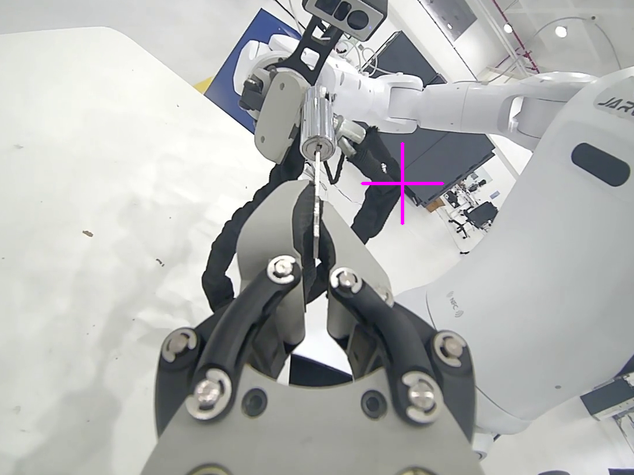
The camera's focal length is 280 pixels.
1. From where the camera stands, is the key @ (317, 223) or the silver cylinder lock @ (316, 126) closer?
key
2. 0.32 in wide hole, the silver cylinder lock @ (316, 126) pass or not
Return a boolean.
false
